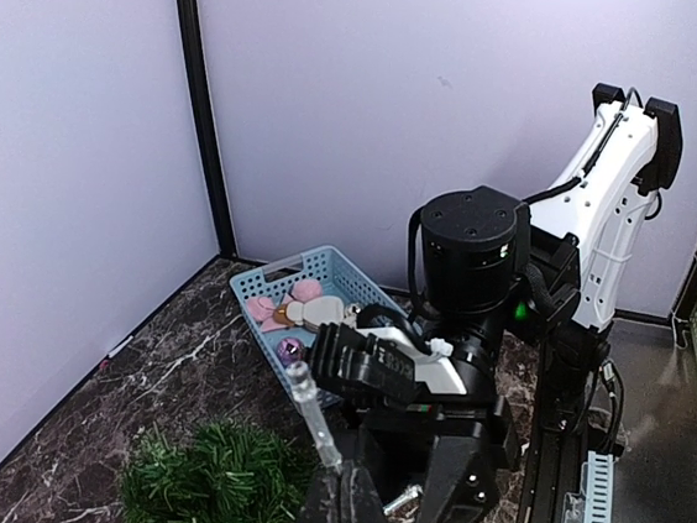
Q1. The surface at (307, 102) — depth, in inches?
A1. 29.8 in

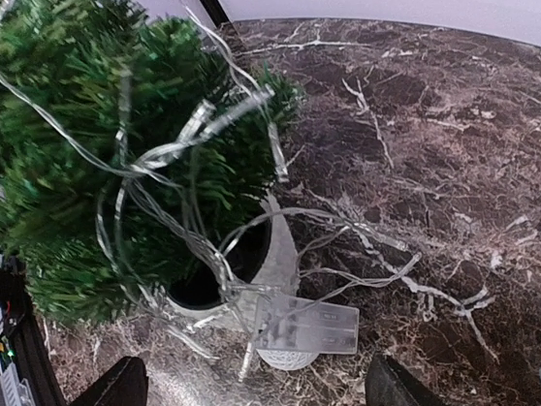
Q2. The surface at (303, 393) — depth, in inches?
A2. 8.6 in

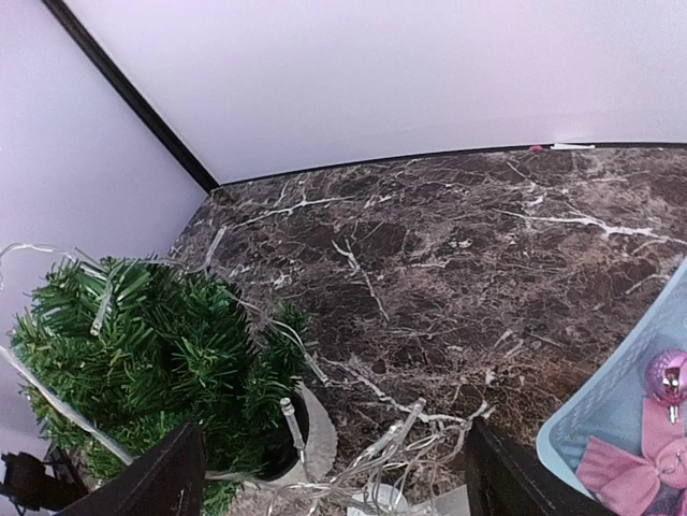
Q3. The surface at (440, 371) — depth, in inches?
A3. 13.1 in

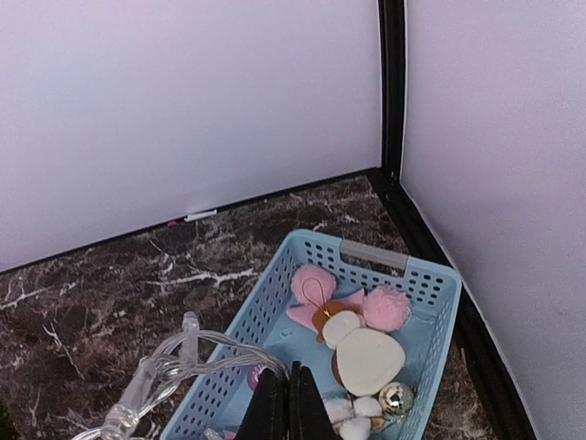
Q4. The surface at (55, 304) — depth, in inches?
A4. 18.4 in

